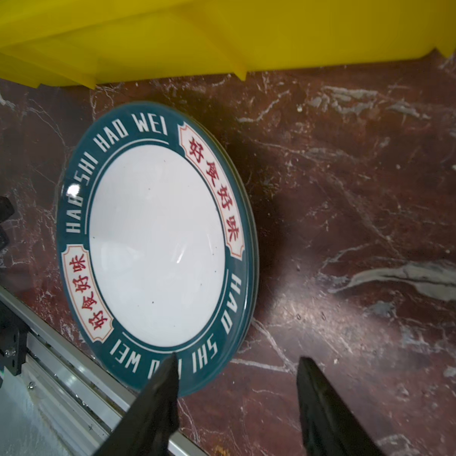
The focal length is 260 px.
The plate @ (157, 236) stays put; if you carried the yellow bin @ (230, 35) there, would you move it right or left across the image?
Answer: Left.
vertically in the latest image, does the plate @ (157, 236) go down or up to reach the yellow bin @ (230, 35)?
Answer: Up.
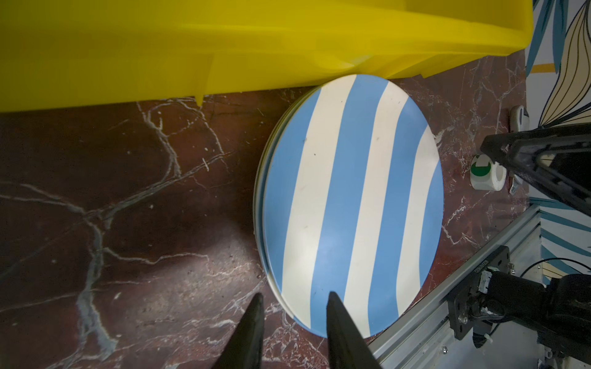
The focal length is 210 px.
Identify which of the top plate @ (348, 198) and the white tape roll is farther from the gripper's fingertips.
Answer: The white tape roll.
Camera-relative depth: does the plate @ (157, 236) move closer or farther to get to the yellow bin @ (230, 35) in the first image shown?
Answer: Closer.
